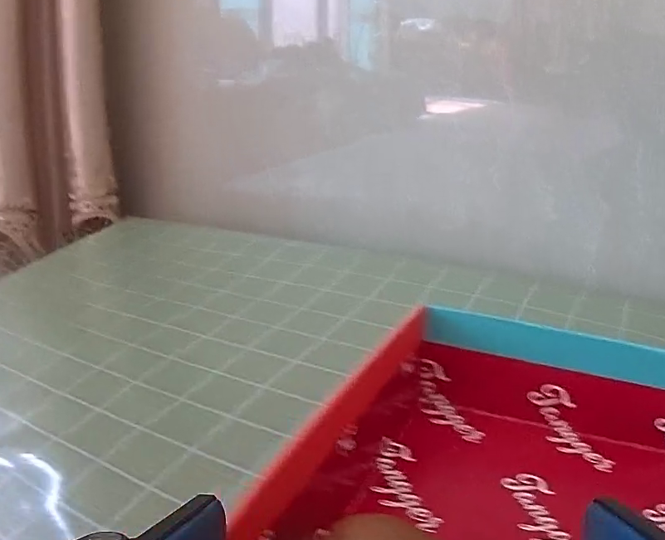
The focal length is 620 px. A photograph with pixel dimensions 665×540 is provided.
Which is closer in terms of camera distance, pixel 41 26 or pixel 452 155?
pixel 452 155

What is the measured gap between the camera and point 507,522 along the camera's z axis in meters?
0.24

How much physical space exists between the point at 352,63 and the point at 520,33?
0.16 meters

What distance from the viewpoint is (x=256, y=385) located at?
36.2cm

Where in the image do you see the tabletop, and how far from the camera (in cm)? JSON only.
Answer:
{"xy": [17, 380], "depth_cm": 37.0}

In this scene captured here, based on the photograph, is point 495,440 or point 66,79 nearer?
point 495,440

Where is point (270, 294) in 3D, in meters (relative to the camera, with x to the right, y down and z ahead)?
(-0.049, 0.018, 0.484)

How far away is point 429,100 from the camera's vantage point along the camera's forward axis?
53.7cm

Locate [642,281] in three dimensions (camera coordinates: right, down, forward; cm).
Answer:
(26.2, 0.4, 48.3)

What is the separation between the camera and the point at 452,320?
0.32 m

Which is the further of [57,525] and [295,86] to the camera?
[295,86]

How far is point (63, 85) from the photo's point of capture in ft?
2.17

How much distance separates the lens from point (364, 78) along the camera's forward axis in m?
0.56

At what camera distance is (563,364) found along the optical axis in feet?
0.97

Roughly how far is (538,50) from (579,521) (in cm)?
38.1

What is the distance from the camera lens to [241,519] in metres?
0.19

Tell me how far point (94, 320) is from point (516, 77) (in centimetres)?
39.0

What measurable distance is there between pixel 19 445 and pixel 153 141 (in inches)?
18.88
